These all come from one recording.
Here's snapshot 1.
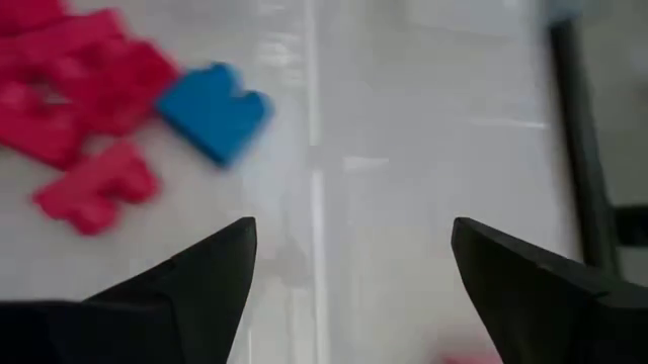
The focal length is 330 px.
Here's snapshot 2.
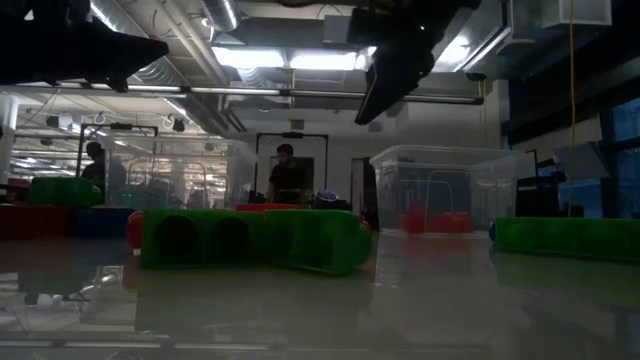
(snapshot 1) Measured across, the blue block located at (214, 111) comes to 64 millimeters.
